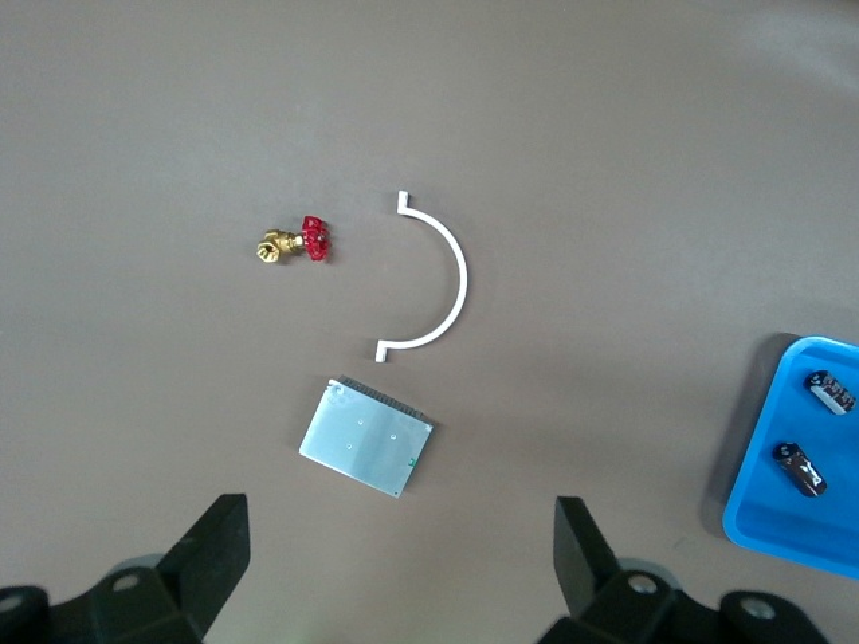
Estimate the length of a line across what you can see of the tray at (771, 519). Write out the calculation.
Actual size ≈ 25.8 cm
Edges: (791, 345), (791, 560)
Apparent size = 560 - 345 = 215 px
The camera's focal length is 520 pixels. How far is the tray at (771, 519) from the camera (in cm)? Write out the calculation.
Depth = focal length × actual size / apparent size = 520 × 25.8 / 215 = 62.4 cm
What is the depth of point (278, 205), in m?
0.609
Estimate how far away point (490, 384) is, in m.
0.627
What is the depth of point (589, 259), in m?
0.607
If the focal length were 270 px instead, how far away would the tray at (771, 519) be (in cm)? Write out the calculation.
Depth = focal length × actual size / apparent size = 270 × 25.8 / 215 = 32.4 cm
